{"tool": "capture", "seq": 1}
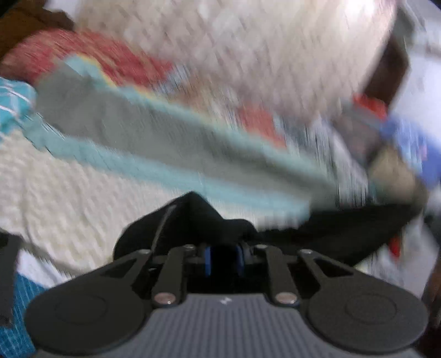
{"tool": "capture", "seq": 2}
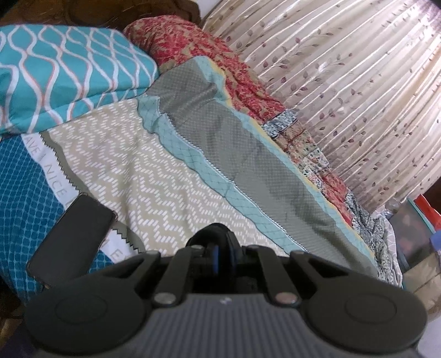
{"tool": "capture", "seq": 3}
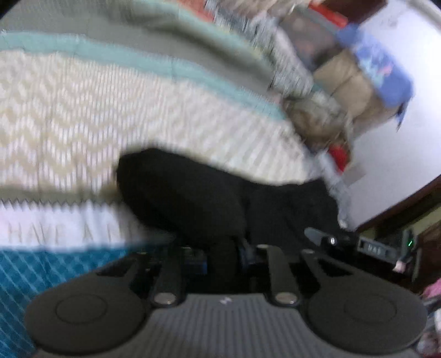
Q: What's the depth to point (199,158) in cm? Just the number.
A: 28.9
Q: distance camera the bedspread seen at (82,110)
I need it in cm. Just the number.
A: 20.5
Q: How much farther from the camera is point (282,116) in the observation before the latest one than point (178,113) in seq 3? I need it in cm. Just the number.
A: 70.1
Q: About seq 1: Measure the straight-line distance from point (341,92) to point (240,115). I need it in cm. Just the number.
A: 101.1
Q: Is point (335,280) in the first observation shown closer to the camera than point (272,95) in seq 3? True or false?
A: True
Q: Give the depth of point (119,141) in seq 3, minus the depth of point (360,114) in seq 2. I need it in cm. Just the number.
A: -90.4
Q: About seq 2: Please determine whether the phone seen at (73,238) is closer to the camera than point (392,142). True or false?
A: True
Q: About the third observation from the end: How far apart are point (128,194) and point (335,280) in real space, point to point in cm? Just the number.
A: 42.1
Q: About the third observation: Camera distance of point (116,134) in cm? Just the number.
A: 22.3
